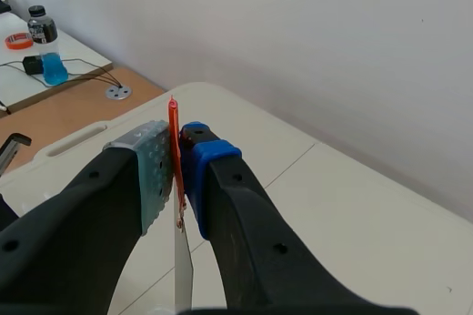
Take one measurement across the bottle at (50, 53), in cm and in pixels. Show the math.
True size ≈ 22.7 cm
Opposite edges: (35, 5), (60, 83)
Size in the image = √((60 − 35)² + (83 − 5)²) = 82 px
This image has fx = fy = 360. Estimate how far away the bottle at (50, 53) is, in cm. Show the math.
Depth = focal length × true size ÷ size in the image = 360 × 22.7 ÷ 82 = 99.7 cm
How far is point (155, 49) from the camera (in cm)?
98.8
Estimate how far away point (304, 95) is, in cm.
71.4
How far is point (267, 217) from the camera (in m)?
0.07
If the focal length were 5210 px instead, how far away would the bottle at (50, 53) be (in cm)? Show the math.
Depth = focal length × true size ÷ size in the image = 5210 × 22.7 ÷ 82 = 1442.3 cm
